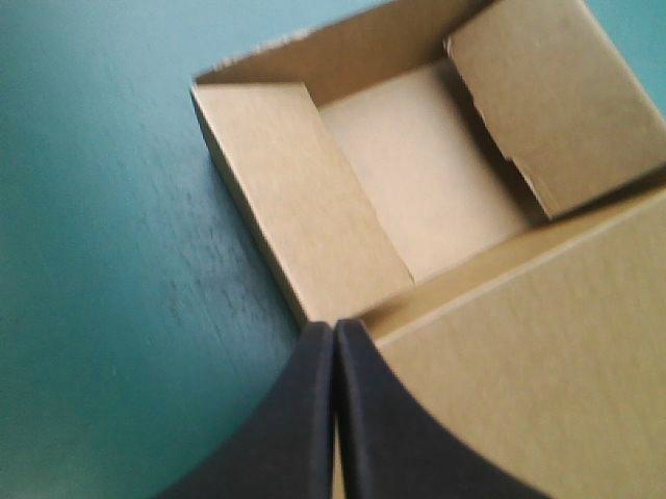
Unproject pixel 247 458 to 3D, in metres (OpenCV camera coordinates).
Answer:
(-0.011, 0.031, 0.067)

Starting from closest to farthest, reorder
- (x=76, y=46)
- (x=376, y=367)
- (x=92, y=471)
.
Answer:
(x=376, y=367) → (x=92, y=471) → (x=76, y=46)

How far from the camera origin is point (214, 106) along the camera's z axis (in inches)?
12.01

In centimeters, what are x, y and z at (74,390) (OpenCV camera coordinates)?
(-17.7, 11.6, 36.2)

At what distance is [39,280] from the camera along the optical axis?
380 millimetres

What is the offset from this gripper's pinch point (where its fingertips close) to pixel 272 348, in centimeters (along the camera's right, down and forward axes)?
(-4.4, 6.3, 26.7)

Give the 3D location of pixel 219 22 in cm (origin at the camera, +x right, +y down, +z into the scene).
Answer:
(-9.8, -18.0, 46.1)

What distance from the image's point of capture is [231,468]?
6.5 centimetres

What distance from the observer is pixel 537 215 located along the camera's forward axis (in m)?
0.44

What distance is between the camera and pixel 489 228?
17.12 inches

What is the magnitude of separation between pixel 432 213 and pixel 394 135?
0.08 m

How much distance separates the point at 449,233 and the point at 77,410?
1.008ft

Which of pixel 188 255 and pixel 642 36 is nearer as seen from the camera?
pixel 188 255

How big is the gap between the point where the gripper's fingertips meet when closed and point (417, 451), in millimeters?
53

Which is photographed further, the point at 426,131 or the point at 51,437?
the point at 426,131

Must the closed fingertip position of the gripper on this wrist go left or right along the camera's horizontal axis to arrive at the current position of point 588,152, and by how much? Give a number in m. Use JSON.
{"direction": "right", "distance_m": 0.177}

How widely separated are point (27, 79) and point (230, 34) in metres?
0.17

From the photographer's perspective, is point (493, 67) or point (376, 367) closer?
point (376, 367)

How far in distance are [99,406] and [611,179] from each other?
15.12 inches

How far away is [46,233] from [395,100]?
30.2cm

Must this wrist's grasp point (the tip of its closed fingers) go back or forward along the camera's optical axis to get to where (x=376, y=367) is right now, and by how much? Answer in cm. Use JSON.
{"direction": "back", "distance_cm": 2.7}

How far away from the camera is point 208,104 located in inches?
11.91

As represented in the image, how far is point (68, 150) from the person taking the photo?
0.41 m

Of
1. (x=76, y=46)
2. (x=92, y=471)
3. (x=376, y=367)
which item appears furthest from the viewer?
(x=76, y=46)

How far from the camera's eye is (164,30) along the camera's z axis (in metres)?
0.45

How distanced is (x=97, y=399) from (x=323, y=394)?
0.33m

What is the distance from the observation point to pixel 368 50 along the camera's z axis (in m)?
0.38
